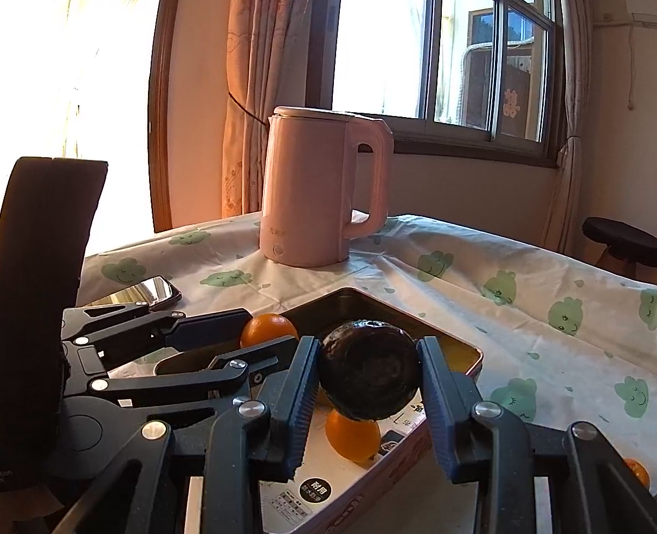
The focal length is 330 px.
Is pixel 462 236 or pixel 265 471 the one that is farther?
pixel 462 236

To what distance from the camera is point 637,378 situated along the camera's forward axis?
220 millimetres

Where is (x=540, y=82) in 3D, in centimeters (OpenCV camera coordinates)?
(138.0, -124.6, 163.6)

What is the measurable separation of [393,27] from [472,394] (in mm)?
1551

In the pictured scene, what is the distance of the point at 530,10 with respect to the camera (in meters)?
1.309

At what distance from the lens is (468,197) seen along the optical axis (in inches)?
62.09

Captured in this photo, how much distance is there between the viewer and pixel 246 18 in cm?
78.9

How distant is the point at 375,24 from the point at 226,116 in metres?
0.772

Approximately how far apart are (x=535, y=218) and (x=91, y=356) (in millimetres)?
2363

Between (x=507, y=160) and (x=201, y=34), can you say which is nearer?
(x=201, y=34)

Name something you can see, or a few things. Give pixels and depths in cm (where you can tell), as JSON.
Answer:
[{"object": "dark avocado", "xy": [369, 370], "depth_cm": 10.7}, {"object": "tin", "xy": [463, 363]}, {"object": "orange", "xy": [353, 435], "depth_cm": 18.4}]

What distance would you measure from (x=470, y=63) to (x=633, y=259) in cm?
144.1

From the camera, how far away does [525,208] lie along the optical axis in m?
1.824

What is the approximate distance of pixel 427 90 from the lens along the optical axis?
131.4 centimetres

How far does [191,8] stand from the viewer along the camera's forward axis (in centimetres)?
76.6

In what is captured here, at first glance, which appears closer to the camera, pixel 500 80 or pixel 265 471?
pixel 265 471

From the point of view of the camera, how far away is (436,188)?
1.472 meters

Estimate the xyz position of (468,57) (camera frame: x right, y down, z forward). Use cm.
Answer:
(70.9, -111.7, 139.3)
